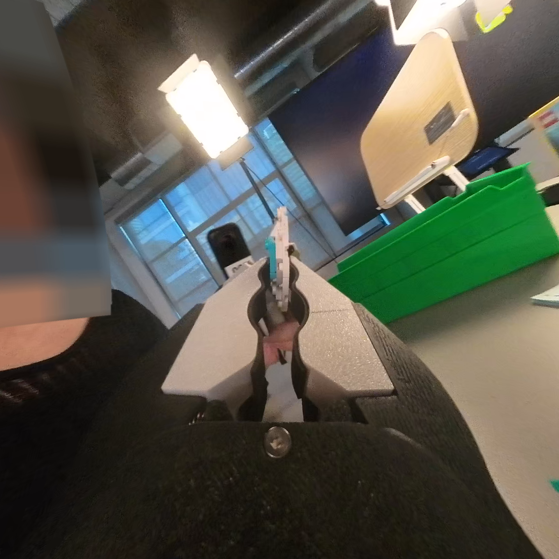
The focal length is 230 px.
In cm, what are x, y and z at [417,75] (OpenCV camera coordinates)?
(27.4, -40.6, 46.7)

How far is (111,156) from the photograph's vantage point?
245.6cm

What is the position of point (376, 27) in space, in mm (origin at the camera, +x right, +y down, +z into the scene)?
(579, -1515, 1408)

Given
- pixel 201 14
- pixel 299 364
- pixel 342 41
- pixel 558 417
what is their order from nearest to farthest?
pixel 299 364
pixel 558 417
pixel 342 41
pixel 201 14

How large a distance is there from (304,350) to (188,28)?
3.033 metres

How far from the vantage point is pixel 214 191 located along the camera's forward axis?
3.149 m

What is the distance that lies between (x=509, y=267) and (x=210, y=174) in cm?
340.2

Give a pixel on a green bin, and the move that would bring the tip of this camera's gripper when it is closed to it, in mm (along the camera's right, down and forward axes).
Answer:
[453,242], offset (209, -31, 128)

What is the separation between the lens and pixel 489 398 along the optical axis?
15.4 centimetres

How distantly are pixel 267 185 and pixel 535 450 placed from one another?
324.1 cm

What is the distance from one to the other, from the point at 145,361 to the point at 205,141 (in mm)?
1169

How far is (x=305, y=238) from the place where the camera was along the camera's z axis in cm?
302.8

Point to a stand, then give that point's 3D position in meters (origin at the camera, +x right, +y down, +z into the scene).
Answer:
(423, 115), at (0.294, -0.335, 0.478)

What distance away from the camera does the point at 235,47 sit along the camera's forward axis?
2365 millimetres

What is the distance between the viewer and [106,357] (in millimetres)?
270

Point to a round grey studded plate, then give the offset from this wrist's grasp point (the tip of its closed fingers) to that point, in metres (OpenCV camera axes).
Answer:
[282, 235], offset (0.002, -0.009, -0.033)

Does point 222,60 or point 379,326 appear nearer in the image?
point 379,326

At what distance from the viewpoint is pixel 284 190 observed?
10.016 ft

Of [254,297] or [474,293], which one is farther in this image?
[474,293]

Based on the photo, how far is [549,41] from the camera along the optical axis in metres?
1.289
